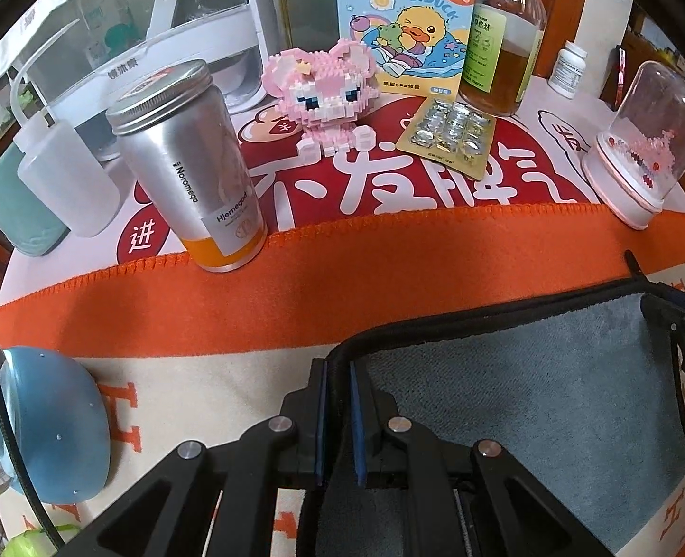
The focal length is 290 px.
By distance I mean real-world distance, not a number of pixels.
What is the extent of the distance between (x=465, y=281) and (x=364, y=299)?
60 millimetres

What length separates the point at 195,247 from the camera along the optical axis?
144mm

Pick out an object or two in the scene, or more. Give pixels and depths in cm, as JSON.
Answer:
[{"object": "aluminium canister", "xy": [186, 163], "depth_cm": 10.2}, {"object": "grey towel", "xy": [522, 389], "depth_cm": 12.1}, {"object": "orange-and-cream blanket", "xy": [286, 277], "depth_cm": 16.3}, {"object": "foil blister pack", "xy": [448, 133], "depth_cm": 21.3}]

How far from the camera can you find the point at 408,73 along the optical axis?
23.3 centimetres

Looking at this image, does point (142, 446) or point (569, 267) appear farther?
point (569, 267)

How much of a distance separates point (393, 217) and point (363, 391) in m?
0.118

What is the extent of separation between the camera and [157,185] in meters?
0.106

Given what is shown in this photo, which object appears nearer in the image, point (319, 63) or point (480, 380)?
point (480, 380)

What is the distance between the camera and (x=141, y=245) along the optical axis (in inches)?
7.19

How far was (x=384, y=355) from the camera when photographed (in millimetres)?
132

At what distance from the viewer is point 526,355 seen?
128 millimetres

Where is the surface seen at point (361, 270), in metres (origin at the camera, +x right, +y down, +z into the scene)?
(0.011, -0.005, 0.164)

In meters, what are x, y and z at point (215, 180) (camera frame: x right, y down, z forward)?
(-0.056, -0.045, 0.117)

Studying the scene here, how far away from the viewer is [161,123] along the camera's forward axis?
83mm

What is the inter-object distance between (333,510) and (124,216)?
26.3 centimetres

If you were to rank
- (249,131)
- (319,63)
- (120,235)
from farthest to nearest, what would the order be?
(249,131) → (120,235) → (319,63)

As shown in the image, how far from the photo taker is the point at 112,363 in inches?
5.48
